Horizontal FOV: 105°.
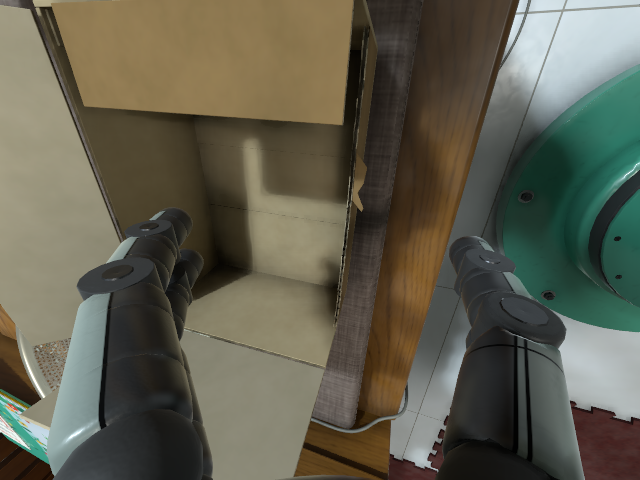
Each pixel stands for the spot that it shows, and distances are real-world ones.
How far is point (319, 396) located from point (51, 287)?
0.314 metres

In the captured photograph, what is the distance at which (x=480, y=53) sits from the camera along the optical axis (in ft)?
0.566

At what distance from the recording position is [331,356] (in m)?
0.301

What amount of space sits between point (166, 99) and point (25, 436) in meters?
0.720

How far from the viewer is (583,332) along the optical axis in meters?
0.613

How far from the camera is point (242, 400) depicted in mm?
145

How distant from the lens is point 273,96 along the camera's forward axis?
9.8cm

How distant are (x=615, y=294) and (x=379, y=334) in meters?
0.511

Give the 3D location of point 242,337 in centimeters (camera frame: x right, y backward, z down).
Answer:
(-6.0, -19.1, 7.6)

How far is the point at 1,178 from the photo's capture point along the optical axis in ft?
0.425

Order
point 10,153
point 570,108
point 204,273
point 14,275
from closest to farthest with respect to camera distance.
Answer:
point 10,153, point 14,275, point 204,273, point 570,108

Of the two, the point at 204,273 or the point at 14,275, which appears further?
the point at 204,273

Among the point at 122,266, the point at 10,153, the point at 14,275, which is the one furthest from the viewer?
the point at 14,275

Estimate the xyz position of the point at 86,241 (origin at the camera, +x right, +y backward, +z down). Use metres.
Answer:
(-0.149, -0.157, 0.001)

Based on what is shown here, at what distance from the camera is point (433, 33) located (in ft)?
0.575

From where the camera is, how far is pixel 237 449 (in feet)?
0.396

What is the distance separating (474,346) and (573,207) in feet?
1.956

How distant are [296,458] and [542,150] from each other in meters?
0.597

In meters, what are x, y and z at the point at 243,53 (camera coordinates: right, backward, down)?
(-0.029, -0.095, -0.071)

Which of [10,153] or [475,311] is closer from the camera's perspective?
[475,311]

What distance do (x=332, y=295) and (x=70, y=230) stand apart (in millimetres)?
196

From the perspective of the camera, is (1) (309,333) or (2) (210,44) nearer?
(2) (210,44)

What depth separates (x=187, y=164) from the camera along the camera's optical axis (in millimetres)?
208
